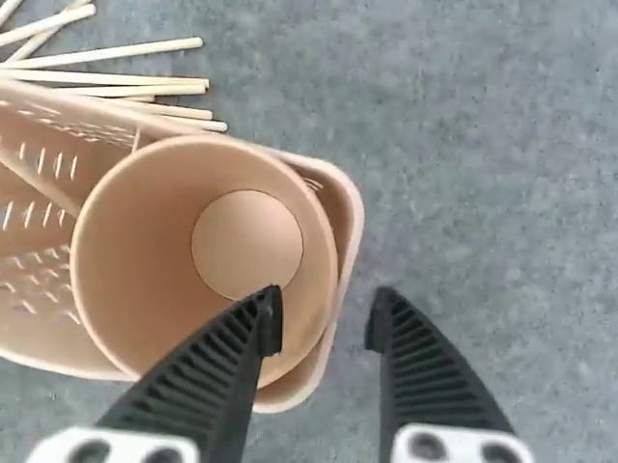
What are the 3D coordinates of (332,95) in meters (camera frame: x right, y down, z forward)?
(0.018, -0.086, 0.282)

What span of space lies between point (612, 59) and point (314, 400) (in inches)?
11.84

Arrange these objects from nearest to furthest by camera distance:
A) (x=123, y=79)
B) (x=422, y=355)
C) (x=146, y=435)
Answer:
(x=146, y=435) < (x=422, y=355) < (x=123, y=79)

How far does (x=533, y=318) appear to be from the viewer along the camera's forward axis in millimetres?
296

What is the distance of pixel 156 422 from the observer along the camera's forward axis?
3.23 inches

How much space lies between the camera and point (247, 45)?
0.277 m

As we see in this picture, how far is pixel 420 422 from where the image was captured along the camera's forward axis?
0.083 metres

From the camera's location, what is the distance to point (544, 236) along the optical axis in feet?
0.960

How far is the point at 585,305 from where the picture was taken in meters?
0.297

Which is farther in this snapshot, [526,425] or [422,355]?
[526,425]

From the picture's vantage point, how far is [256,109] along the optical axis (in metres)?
0.280

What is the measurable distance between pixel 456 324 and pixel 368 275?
0.222 ft

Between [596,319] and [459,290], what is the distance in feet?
0.322

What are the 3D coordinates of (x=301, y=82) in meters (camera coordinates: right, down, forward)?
(-0.002, -0.094, 0.281)

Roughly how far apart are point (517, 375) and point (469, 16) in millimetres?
239

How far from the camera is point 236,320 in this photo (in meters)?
0.115

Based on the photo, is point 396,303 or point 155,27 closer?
point 396,303

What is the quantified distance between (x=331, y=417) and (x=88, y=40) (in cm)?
28.6

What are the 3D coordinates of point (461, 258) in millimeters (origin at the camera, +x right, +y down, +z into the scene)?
(103, 19, 291)

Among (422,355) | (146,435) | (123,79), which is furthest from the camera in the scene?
(123,79)

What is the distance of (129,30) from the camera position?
27.3 centimetres

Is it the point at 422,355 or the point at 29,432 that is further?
the point at 29,432

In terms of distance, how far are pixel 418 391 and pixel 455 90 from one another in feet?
0.790
